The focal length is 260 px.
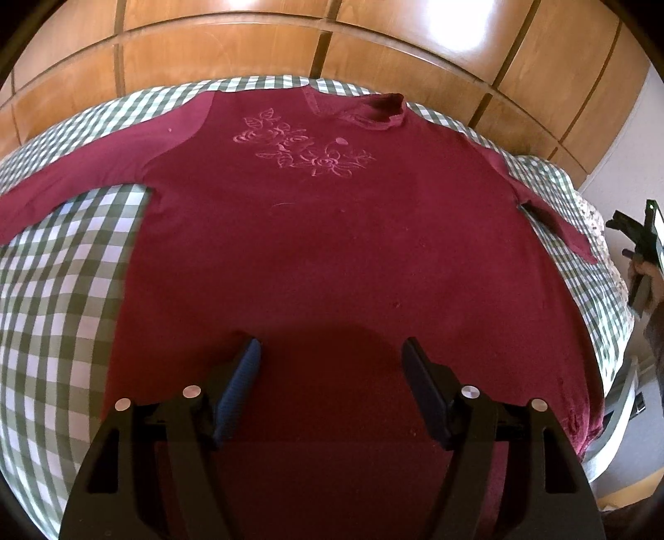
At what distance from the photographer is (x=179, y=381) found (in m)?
0.102

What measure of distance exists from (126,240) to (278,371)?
142mm

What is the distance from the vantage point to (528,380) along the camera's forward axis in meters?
0.145

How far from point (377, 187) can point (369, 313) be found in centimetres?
11.9

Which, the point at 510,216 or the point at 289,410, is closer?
the point at 289,410

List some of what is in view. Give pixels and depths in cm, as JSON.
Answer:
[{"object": "shirt", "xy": [332, 249], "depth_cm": 16.7}]

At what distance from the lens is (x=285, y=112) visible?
25.3 cm

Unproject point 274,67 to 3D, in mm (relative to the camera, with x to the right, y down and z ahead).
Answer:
(-103, -383, 341)

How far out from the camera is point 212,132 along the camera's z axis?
20.2 centimetres

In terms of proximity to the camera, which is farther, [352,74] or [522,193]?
[352,74]

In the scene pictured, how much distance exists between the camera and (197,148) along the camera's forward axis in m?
0.185

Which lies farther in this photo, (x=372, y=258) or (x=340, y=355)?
(x=372, y=258)

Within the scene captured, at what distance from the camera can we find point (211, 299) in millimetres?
128

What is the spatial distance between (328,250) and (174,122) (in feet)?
0.789

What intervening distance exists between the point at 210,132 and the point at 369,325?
22.5cm

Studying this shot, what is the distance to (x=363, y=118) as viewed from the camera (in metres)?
0.280

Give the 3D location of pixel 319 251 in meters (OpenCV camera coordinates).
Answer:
(-0.008, -0.018, 0.163)

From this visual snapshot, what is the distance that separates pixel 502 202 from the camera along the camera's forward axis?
0.263 meters
